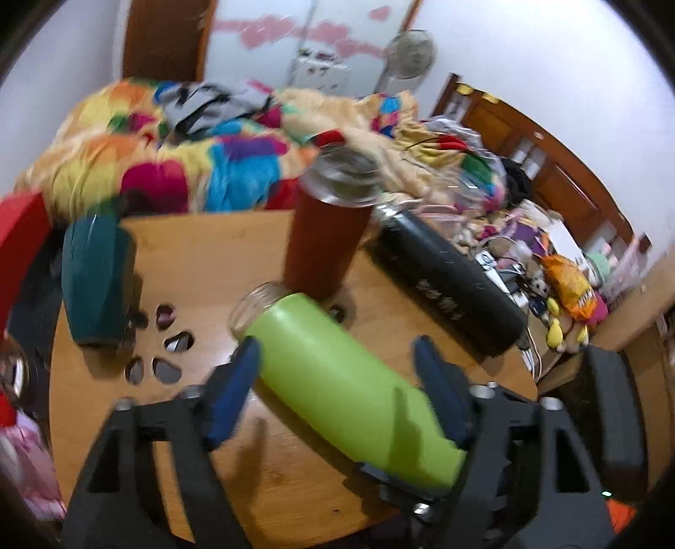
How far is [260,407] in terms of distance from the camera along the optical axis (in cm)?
16.1

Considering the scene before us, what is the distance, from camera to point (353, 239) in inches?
7.40

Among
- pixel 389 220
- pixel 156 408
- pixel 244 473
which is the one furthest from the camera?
pixel 389 220

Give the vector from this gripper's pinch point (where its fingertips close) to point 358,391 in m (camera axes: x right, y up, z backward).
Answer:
(0.012, -0.030, -0.001)

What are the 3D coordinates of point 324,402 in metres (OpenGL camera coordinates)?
(-0.008, -0.071, -0.129)

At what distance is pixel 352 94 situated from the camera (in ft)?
6.00

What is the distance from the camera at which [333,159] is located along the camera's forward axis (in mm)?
158

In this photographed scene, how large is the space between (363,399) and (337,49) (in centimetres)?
225.1

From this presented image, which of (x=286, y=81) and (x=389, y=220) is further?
(x=286, y=81)

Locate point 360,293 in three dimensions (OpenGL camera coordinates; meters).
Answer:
(0.022, -0.020, -0.258)

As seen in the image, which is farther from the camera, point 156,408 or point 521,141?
point 521,141

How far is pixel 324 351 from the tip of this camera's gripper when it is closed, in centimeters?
1.8

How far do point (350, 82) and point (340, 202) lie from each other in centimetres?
220.2

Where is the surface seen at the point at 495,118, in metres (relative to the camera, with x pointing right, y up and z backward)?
(0.852, 0.839, -1.029)

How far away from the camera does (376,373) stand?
0.470ft

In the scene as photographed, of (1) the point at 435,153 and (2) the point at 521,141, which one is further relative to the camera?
(2) the point at 521,141

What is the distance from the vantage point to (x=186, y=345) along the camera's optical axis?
17.3 centimetres

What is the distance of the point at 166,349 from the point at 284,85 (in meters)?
2.13

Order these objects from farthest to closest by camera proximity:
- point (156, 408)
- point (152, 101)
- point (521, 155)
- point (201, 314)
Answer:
point (521, 155) > point (152, 101) > point (201, 314) > point (156, 408)

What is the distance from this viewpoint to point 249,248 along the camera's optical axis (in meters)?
0.26

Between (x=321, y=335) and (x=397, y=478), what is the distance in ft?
0.32

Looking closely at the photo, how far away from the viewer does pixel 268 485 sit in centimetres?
12.5

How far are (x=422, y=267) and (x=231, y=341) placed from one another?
7.59 inches

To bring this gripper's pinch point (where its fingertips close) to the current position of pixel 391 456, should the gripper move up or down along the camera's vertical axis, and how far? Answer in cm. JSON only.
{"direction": "down", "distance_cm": 6.5}

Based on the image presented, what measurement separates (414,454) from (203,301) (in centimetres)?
19.7

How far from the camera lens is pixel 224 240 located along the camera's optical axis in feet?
0.83

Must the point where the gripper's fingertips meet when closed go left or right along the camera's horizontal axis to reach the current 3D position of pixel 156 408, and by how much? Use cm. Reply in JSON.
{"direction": "left", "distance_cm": 6.0}
